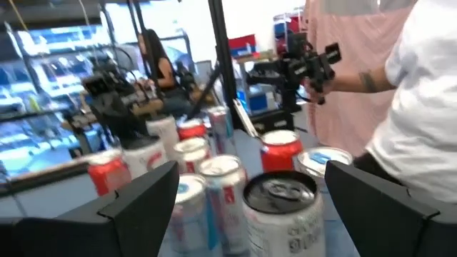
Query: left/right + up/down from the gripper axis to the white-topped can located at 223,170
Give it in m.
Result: 0.020 m to the left, 0.089 m down
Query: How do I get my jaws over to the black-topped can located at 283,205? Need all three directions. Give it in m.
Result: 0.025 m to the right, 0.045 m down, 0.032 m forward
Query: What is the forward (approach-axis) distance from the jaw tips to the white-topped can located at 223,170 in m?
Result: about 0.156 m
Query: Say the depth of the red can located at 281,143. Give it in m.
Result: about 0.348 m
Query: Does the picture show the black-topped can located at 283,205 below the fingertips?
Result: yes
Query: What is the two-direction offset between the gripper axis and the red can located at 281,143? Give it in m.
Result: 0.066 m to the right, 0.081 m down
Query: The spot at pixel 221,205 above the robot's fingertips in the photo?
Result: no
